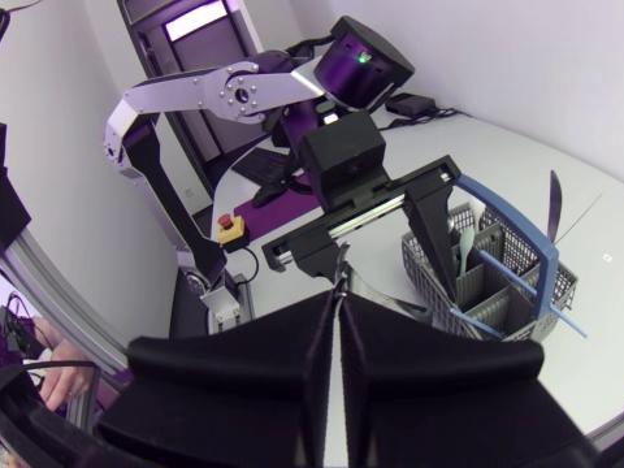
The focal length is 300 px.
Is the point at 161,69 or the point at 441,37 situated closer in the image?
the point at 441,37

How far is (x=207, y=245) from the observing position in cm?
49.9

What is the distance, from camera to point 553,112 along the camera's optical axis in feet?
1.780

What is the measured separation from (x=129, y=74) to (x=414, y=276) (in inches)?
114.87

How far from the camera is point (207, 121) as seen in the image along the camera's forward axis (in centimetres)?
409.5

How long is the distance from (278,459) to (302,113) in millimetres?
230

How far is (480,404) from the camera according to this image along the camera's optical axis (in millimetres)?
36

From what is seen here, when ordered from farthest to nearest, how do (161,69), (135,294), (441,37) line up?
(161,69), (135,294), (441,37)

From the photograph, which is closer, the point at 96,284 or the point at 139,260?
the point at 96,284

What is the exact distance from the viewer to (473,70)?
76.1 centimetres

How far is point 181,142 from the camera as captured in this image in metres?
2.635

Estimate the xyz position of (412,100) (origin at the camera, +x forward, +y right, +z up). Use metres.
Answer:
(1.069, 0.404, 0.545)

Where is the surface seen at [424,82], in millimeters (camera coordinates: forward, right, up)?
(1072, 468, 645)

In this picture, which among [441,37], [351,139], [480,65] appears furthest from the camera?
[441,37]

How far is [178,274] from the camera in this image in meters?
2.245

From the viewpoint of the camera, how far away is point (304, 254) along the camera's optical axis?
199 millimetres

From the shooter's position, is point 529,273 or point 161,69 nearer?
point 529,273

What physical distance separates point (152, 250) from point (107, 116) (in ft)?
3.902

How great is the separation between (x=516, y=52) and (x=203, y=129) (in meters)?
4.413

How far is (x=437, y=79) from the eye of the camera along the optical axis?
97.7 centimetres

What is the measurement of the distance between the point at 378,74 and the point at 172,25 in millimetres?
4787

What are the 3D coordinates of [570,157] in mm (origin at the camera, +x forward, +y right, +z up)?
(535, 671, 193)

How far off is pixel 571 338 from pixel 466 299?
0.184m
